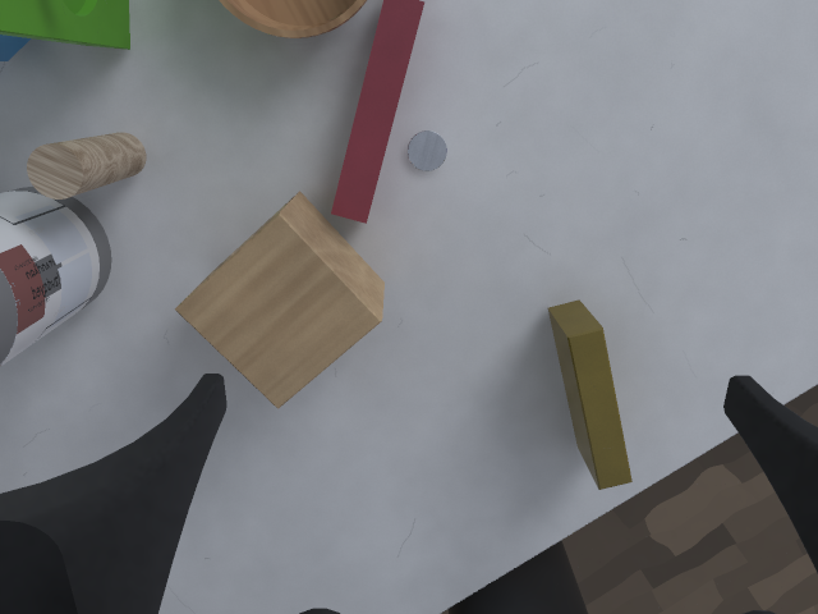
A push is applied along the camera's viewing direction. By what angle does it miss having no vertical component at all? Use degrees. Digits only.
72
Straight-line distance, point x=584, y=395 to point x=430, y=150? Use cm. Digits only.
14
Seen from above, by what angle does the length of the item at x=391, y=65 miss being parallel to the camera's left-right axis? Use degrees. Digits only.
74
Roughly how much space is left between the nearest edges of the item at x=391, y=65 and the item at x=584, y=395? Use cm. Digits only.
10
